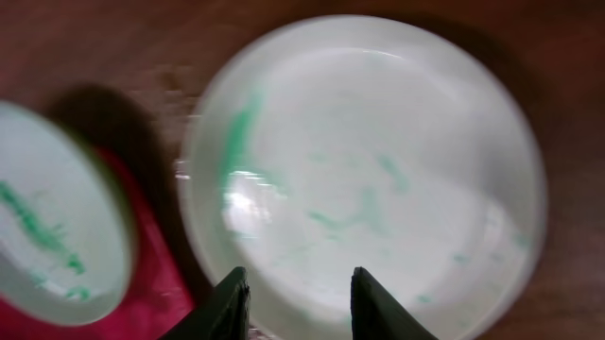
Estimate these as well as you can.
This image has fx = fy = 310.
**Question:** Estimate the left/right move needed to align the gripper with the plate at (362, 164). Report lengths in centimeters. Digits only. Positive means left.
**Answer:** -3.4

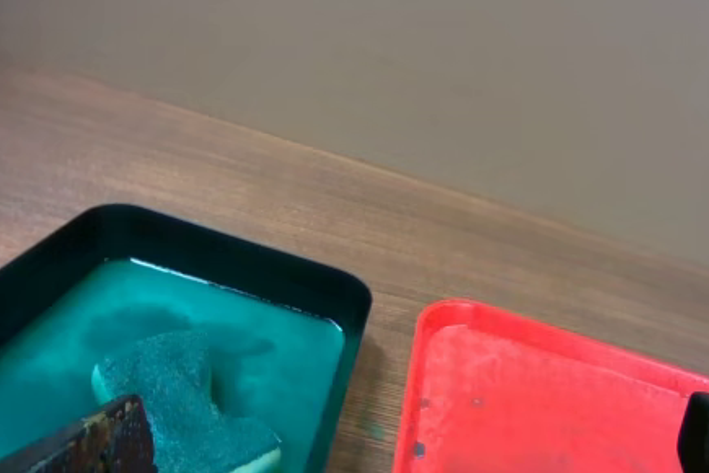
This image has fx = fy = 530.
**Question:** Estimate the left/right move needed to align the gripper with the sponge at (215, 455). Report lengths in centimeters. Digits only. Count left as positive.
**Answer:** 8.6

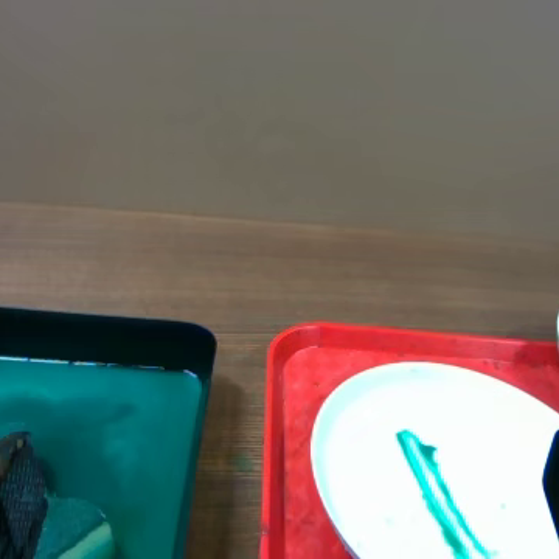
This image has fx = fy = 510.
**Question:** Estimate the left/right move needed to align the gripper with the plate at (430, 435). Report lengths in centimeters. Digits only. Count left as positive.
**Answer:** -8.9

